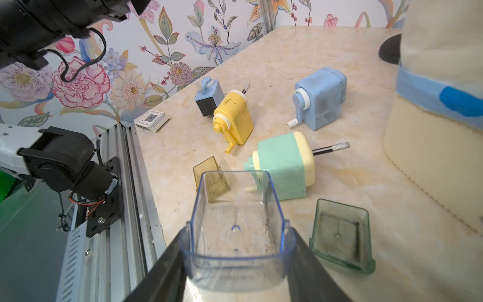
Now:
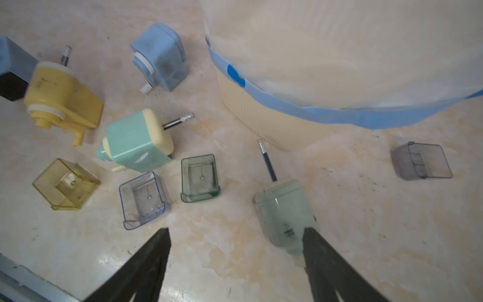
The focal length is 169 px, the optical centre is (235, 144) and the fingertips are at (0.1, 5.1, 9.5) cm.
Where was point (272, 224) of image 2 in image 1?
out of view
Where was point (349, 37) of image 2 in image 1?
out of view
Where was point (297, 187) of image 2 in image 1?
out of view
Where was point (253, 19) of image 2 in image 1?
out of view
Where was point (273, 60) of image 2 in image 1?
out of view
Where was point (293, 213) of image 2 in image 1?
out of view
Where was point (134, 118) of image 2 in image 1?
[285, 138]
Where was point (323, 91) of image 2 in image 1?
out of view
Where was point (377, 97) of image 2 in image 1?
out of view
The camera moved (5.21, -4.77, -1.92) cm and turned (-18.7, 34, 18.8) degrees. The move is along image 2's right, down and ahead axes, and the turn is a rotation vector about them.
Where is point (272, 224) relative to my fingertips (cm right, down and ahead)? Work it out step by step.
In image 1: out of view, so can't triangulate
Depth ≈ 18.5 cm
Right of the camera ≈ 4.1 cm
Down from the camera ≈ 8.1 cm
From the fingertips = (right, down, depth) − fingertips = (4.1, 8.1, 18.5) − (0.1, 5.1, 9.5) = (4.0, 3.0, 9.0) cm
Between the fingers? no
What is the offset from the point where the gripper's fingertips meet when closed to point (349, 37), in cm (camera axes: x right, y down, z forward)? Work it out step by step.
In image 1: out of view, so can't triangulate
Depth ≈ 9.3 cm
Right of the camera ≈ 6.3 cm
Down from the camera ≈ -5.5 cm
From the fingertips = (right, down, depth) − fingertips = (6.3, -5.5, 9.3) − (0.1, 5.1, 9.5) = (6.2, -10.6, -0.2) cm
Between the fingers? no
